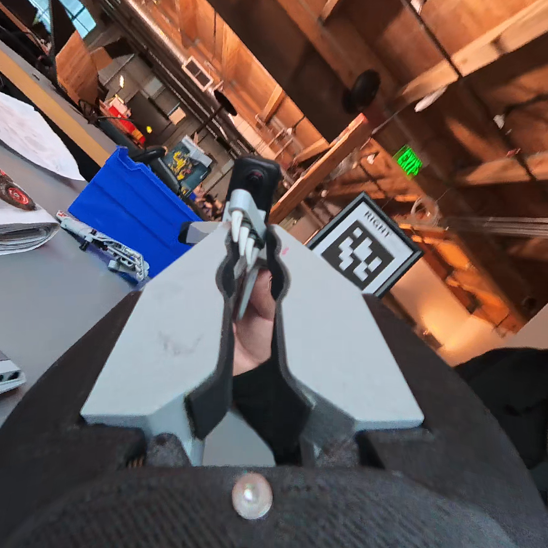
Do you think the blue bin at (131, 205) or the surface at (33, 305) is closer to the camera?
the surface at (33, 305)
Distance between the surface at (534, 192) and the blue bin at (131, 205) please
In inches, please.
about 170.8 in
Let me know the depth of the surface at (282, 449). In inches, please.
about 16.1 in
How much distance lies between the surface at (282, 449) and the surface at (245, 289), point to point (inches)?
about 12.2 in
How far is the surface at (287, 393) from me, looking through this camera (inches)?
about 2.8 in
